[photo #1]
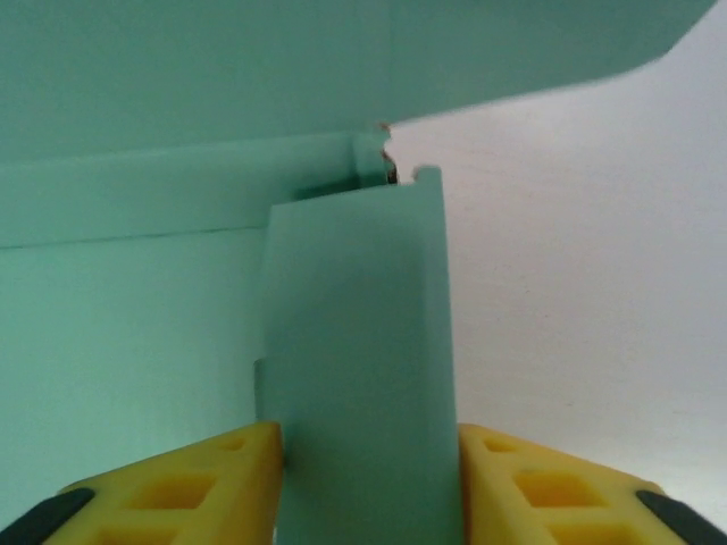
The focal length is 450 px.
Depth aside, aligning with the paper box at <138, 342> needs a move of 6.2 cm to the left and 0.4 cm up.
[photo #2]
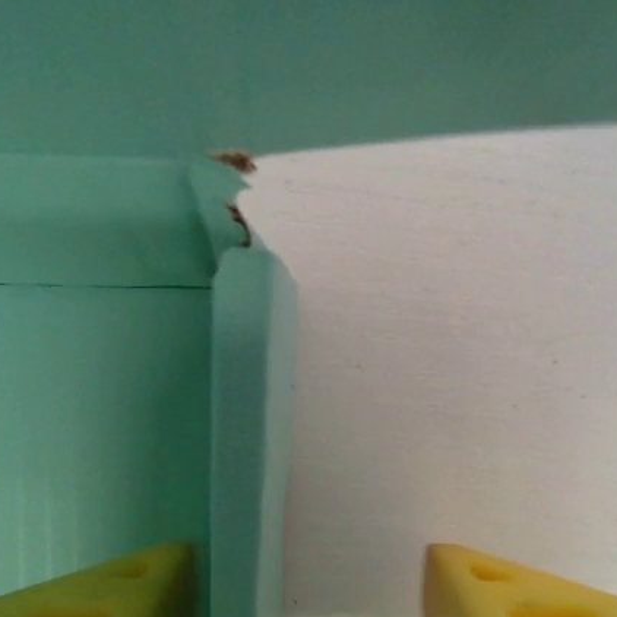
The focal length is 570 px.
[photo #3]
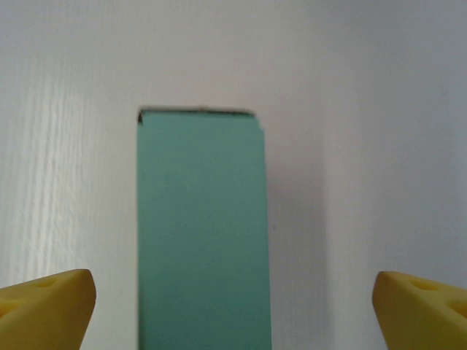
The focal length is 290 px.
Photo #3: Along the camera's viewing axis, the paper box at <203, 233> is 8.6 cm out.
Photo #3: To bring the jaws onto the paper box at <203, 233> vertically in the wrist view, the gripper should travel 1.9 cm up.
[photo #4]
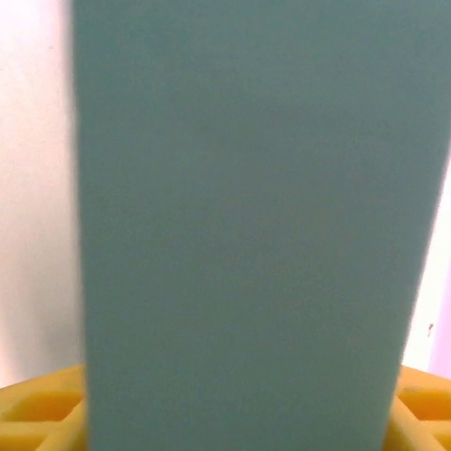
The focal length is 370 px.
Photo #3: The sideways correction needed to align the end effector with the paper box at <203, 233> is 1.0 cm to the left.
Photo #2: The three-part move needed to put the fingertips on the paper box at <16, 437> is 5.1 cm to the left, 1.8 cm up and 1.1 cm forward.
